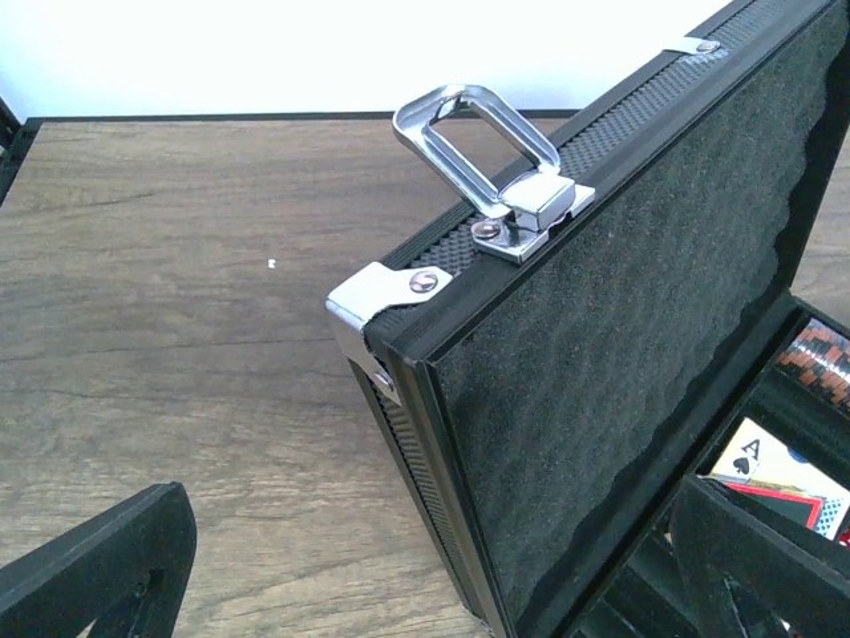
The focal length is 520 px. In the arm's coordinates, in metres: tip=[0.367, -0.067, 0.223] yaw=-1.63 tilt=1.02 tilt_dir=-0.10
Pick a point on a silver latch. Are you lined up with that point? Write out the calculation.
Silver latch: pixel (521, 212)
Where the gripper would land, going straight down: (415, 612)
Offset right in the picture: about 0.017 m
Offset up in the picture: about 0.051 m
Picture right, in the arm's axes = (cos(yaw), sin(yaw)) = (cos(-1.63), sin(-1.63)) = (-0.059, -0.998)
Picture up, in the arm's axes = (-sin(yaw), cos(yaw)) = (0.998, -0.059)
Move = offset right * picture right + offset up * picture up = 0.017 * (-0.059, -0.998) + 0.051 * (0.998, -0.059) = (0.050, -0.020) m
Target = tip + move = (0.367, -0.067) + (0.050, -0.020) = (0.417, -0.087) m
Distance to move = sqrt(0.050^2 + (-0.020)^2) = 0.054 m
Lined up (within 0.02 m)? 0.054 >= 0.02, so no
